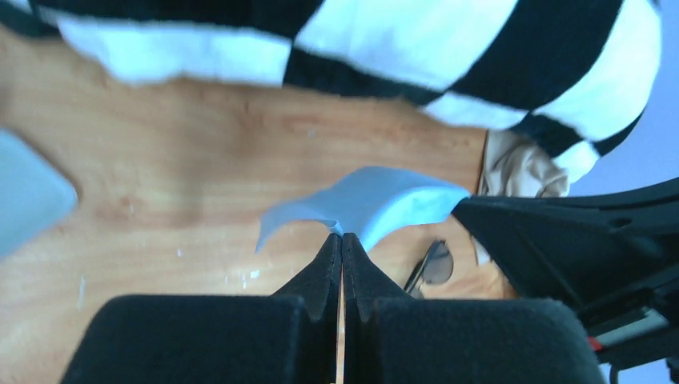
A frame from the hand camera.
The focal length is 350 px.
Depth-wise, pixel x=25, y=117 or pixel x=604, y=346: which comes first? pixel x=604, y=346
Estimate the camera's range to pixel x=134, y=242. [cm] 27 centimeters
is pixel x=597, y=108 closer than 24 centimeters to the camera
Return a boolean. false
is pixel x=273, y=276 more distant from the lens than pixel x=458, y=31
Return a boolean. true
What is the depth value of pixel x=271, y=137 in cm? 34 centimeters
